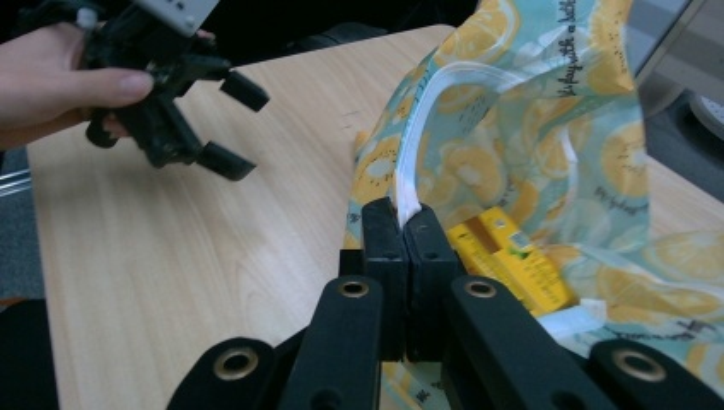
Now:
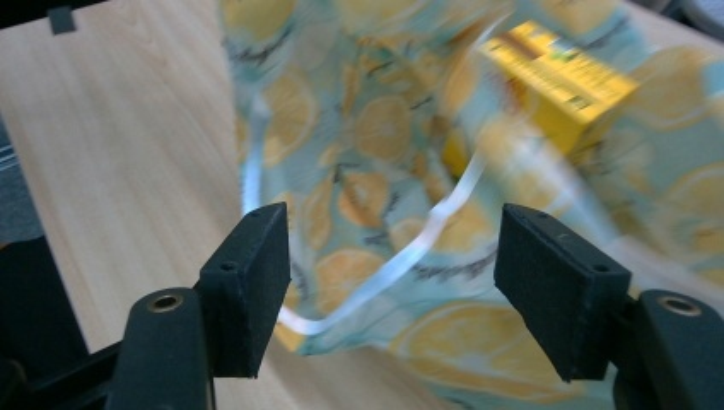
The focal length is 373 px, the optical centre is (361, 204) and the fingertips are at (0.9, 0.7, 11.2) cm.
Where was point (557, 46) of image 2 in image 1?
[514, 241]
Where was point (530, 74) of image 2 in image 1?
[484, 271]
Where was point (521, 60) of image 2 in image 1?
[480, 254]
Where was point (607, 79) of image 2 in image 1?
[551, 283]
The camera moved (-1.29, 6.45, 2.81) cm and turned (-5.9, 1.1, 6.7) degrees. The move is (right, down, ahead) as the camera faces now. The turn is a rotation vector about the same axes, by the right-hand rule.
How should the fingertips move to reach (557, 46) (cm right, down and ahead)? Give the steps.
In image 1: (514, 241)
Lens distortion: small
With the camera's turn undone = (514, 241) rotated by (5.9, -1.1, -6.7) degrees = (506, 185)
Shift in y = 185 - 46 = 139 px
Pixels from centre = 185 - 204 = -19 px
Depth = (focal length * move down - pixels from centre * move ahead) / shift = (373 * 6.45 - (-19) * 2.81) / 139 = (2405.85 - (-53.39)) / 139 = 2459.24 / 139 = 17.7 cm
Right of the camera = (x - centre x) * depth / focal length = (557 - 361) * 17.7 / 373 = 9.3 cm
Down from the camera = (y - centre y) * depth / focal length = (46 - 204) * 17.7 / 373 = -7.5 cm
Offset = (right, down, depth) - fingertips = (9.3, -7.5, 17.7) - (0.9, 0.7, 11.2) = (8.4, -8.2, 6.5) cm
Between the fingers? no
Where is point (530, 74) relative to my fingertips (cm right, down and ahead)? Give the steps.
In image 1: (484, 271)
Lens distortion: small
With the camera's turn undone = (484, 271) rotated by (5.9, -1.1, -6.7) degrees = (479, 218)
Shift in y = 218 - 74 = 144 px
Pixels from centre = 218 - 204 = 14 px
Depth = (focal length * move down - pixels from centre * move ahead) / shift = (373 * 6.45 - 14 * 2.81) / 144 = (2405.85 - 39.34) / 144 = 2366.51 / 144 = 16.4 cm
Right of the camera = (x - centre x) * depth / focal length = (530 - 361) * 16.4 / 373 = 7.4 cm
Down from the camera = (y - centre y) * depth / focal length = (74 - 204) * 16.4 / 373 = -5.7 cm
Offset = (right, down, depth) - fingertips = (7.4, -5.7, 16.4) - (0.9, 0.7, 11.2) = (6.5, -6.4, 5.2) cm
Between the fingers? no
